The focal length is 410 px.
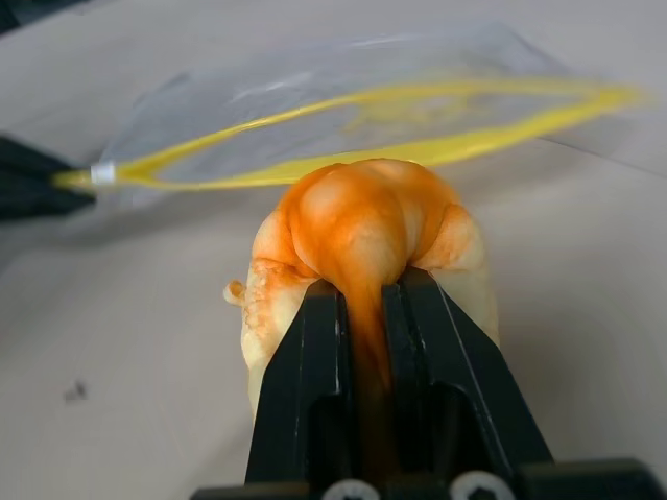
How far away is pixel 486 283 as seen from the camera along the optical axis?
9.5cm

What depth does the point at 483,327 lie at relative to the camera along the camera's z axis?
8.6cm

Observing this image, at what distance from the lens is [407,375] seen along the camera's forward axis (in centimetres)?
6.2

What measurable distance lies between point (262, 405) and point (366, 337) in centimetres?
2.1

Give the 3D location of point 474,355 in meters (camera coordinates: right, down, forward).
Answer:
(0.022, 0.016, 0.063)

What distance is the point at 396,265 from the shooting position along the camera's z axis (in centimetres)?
8.4

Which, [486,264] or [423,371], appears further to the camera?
[486,264]

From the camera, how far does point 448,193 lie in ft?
0.34

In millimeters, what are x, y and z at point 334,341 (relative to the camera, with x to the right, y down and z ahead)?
(0, 15, 67)

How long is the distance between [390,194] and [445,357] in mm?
39

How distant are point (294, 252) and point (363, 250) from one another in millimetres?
23

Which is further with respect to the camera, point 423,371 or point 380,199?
point 380,199

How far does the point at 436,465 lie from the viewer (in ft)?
0.20

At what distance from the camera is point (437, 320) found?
69 mm

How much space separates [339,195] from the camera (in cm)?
8.8

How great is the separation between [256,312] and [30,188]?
0.13 m

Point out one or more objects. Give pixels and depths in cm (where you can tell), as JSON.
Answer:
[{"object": "bag", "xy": [343, 115]}, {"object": "snack", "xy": [364, 234], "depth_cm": 8.1}]

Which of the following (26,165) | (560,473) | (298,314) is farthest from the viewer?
(26,165)
